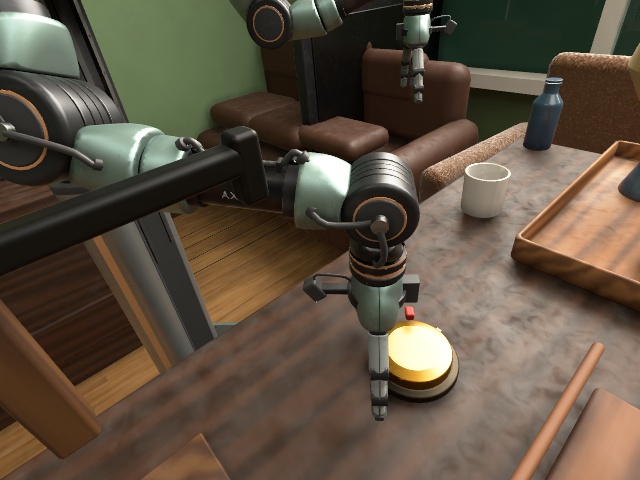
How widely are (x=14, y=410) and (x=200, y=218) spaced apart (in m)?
2.328

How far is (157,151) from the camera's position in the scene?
315mm

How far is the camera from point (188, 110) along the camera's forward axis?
2.304 meters

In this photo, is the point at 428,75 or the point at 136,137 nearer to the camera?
the point at 136,137

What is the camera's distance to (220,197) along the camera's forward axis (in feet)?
1.081

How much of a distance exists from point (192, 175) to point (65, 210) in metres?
0.071

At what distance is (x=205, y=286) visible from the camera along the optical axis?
6.134 feet

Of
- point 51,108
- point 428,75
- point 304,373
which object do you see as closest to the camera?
point 51,108

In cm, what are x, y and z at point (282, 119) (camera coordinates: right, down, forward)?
(-20.2, -64.8, 194.3)

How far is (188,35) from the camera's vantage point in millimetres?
2136

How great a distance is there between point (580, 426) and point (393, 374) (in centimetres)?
20.6

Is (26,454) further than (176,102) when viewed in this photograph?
No

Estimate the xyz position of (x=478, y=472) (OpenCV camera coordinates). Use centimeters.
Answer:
(16.9, 24.8, 38.5)

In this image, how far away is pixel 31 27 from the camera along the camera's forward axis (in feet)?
0.976

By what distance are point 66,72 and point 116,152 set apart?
111 mm

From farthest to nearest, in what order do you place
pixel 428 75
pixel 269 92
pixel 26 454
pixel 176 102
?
pixel 269 92, pixel 176 102, pixel 428 75, pixel 26 454

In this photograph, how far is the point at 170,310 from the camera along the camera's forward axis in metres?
0.880

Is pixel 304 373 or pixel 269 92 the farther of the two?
pixel 269 92

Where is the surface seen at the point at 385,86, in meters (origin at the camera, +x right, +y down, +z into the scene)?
(0.331, -0.776, 1.826)

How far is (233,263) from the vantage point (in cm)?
200.5

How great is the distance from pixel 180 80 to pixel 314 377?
7.320 ft

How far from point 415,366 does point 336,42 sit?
167.0cm

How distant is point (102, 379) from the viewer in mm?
1464
